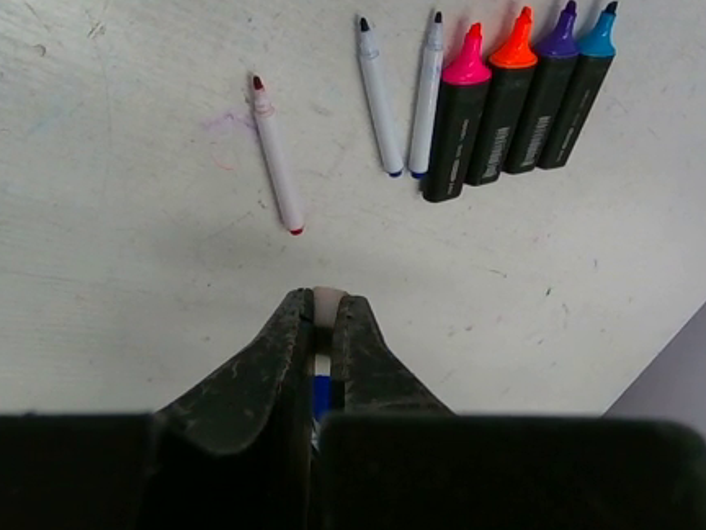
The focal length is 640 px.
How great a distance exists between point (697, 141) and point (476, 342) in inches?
8.62

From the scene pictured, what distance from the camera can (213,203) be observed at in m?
0.296

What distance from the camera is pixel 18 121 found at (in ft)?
0.759

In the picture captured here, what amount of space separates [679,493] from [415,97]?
0.969 ft

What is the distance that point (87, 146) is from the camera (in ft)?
0.819

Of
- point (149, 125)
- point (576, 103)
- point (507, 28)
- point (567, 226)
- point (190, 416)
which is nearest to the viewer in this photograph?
point (190, 416)

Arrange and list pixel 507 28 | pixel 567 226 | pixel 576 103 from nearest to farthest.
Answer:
pixel 507 28 < pixel 576 103 < pixel 567 226

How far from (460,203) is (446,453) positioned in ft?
1.159

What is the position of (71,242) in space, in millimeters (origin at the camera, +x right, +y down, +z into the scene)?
(-121, -10, 273)

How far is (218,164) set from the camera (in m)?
0.283

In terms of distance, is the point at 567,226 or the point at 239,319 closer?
the point at 239,319

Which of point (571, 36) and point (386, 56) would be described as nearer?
point (386, 56)

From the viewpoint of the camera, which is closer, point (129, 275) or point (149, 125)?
point (149, 125)

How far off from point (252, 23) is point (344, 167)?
0.091 meters

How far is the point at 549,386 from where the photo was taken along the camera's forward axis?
24.08 inches

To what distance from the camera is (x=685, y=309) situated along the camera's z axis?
65.5 centimetres

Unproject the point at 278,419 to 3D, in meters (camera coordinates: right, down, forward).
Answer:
(-0.009, 0.018, 0.078)

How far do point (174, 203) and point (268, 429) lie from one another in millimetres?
230

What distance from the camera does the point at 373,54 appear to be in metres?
0.276

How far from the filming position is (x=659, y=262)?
55.6cm

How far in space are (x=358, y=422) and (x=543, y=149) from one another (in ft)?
1.177

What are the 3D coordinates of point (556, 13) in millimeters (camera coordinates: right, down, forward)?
(104, -128, 321)

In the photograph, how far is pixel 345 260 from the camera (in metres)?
0.363
